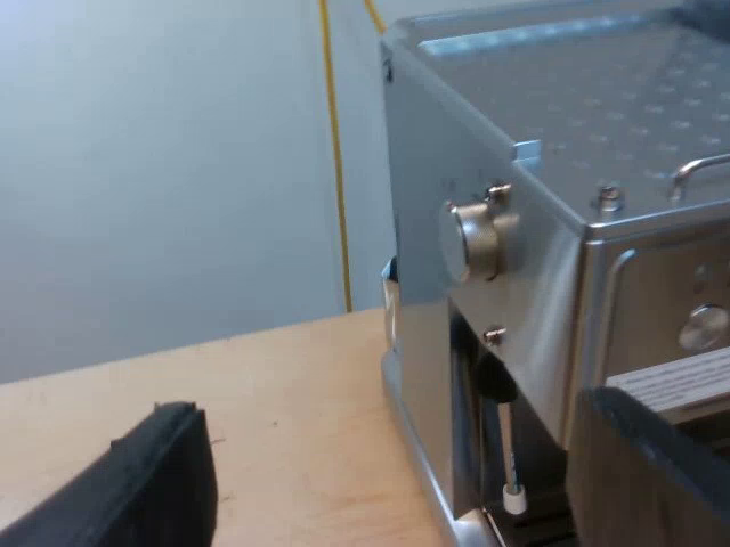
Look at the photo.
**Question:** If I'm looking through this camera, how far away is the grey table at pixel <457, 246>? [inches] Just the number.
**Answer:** not visible

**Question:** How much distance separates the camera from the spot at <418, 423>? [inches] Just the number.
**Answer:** 19.4

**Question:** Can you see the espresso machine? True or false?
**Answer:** true

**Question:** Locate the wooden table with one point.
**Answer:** <285, 386>

